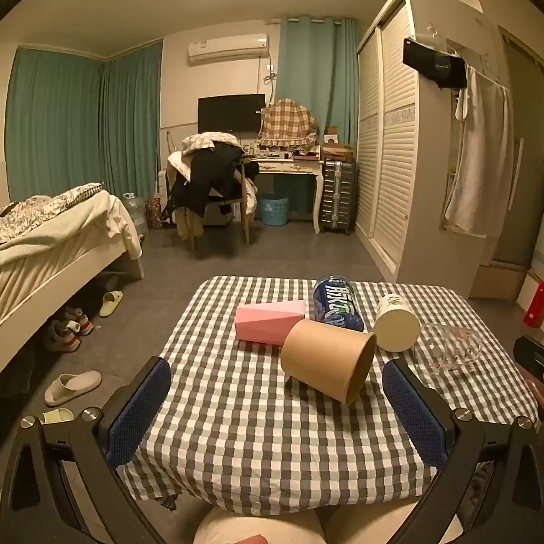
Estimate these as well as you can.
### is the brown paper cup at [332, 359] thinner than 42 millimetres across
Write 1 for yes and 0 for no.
0

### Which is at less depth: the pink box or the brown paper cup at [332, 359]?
the brown paper cup

